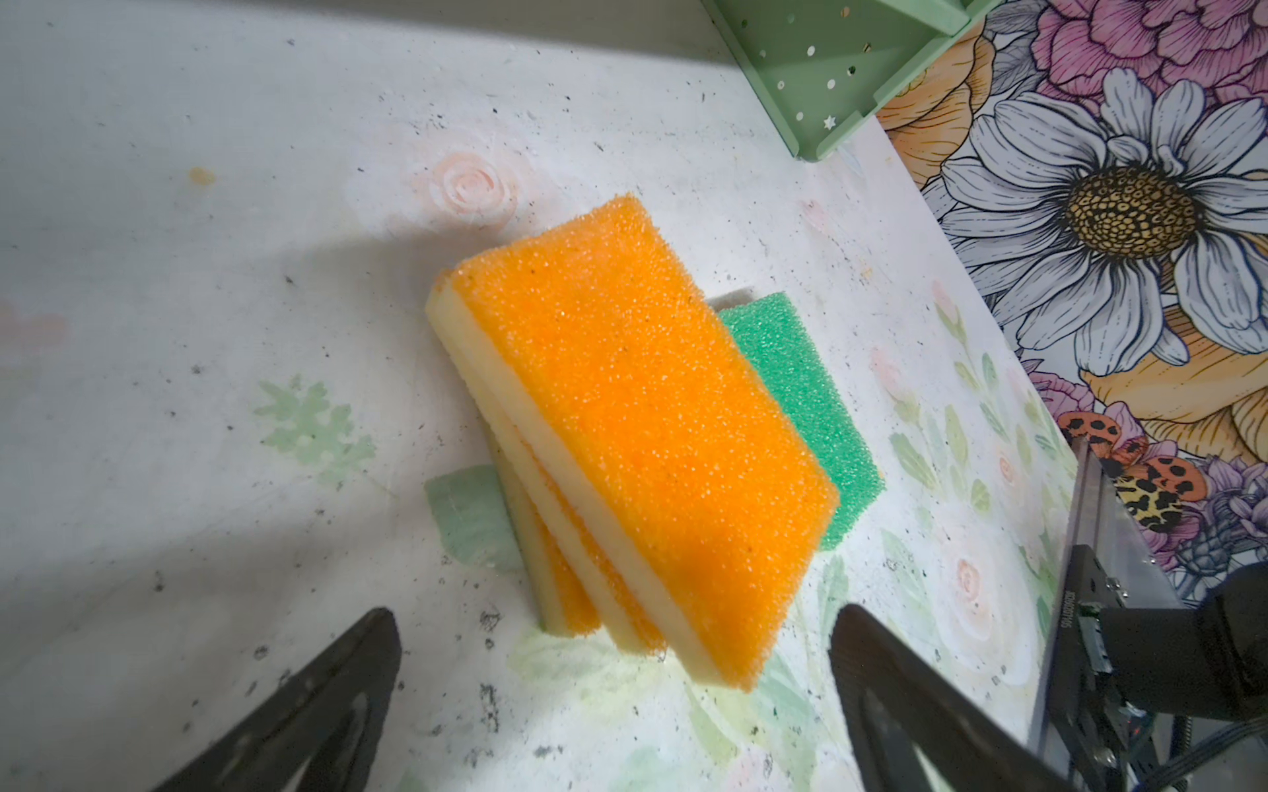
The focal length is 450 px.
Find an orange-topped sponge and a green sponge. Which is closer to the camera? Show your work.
Orange-topped sponge: pixel (578, 320), depth: about 11.5 cm
Green sponge: pixel (768, 331), depth: about 23.5 cm
Depths: 11.5 < 23.5
Closer: orange-topped sponge
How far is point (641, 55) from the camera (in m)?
0.304
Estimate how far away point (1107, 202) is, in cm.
48.4
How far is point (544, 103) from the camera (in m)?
0.236
